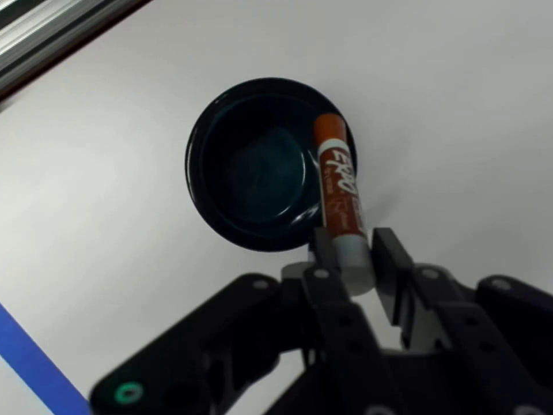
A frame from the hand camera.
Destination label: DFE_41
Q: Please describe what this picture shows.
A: A black robotic gripper is positioned at an Expo marker with an orange-red cap end, which lies over the edge of a dark bowl on a white surface.
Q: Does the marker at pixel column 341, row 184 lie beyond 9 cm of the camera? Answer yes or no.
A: yes
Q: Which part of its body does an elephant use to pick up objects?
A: An elephant uses its trunk to pick up objects.
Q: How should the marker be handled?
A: It should be gripped gently but firmly around its barrel, with the cap kept closed so that the ink does not dry out.
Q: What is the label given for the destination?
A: The destination label is DFE_41.
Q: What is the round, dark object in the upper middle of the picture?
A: It is a dark, glossy bowl.
